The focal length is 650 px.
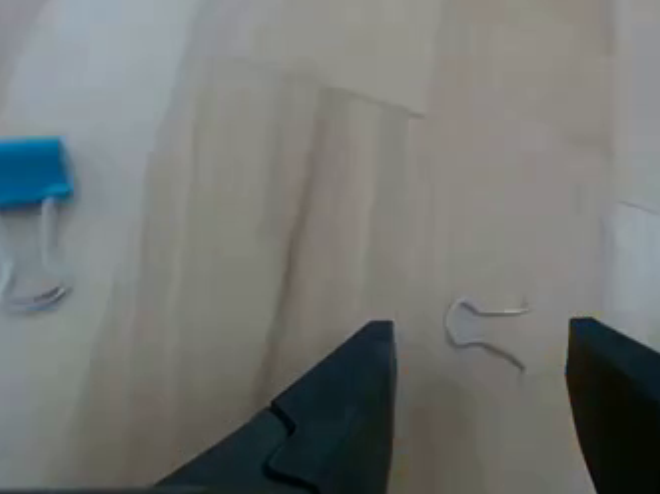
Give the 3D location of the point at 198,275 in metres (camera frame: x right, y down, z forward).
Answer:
(-0.018, 0.004, 0.096)

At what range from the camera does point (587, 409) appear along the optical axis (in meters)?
0.091

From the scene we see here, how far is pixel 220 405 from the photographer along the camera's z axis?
0.304 feet

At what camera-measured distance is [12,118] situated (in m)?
0.100

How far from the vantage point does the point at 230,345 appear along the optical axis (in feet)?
0.310

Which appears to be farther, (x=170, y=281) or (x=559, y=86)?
(x=559, y=86)

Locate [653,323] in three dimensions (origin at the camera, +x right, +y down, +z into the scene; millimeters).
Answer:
(63, 15, 119)

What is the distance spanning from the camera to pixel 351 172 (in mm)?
109

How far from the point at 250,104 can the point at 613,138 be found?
7.4 centimetres

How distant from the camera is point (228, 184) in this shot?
0.101 m

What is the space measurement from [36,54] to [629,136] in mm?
110

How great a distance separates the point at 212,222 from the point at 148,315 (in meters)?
0.016

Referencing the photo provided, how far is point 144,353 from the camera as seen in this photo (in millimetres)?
92

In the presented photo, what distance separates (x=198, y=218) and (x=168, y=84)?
2.4 centimetres

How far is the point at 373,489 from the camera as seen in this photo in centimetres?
8.6

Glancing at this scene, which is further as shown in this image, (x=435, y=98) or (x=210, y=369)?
(x=435, y=98)

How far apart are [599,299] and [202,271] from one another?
7.2 cm

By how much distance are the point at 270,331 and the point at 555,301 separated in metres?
0.052

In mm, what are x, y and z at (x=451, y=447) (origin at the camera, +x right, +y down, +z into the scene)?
(20, 32, 102)

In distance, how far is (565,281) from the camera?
115 millimetres
